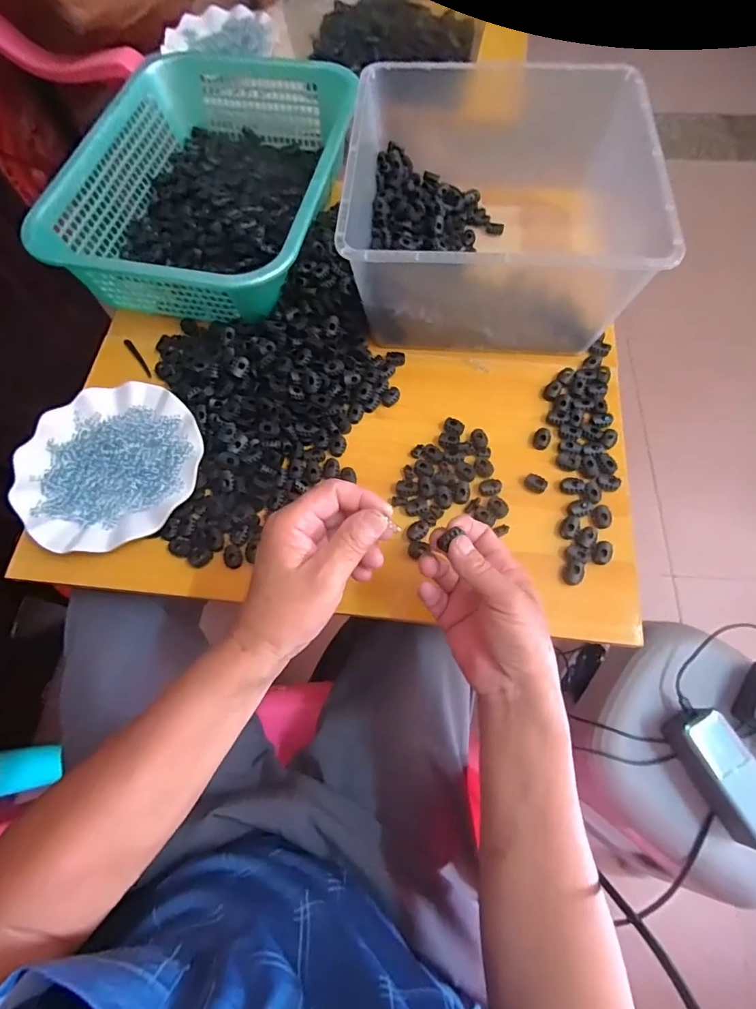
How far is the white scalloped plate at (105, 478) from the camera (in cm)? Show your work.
Edge pixels: (13, 457), (202, 457)
Physical size: about 19.3 cm
Size in pixels = 202 - 13 = 189 px
Focal length: about 470 px
Depth = focal length * physical size / size in pixels = 470 * 19.3 / 189 = 48.0 cm
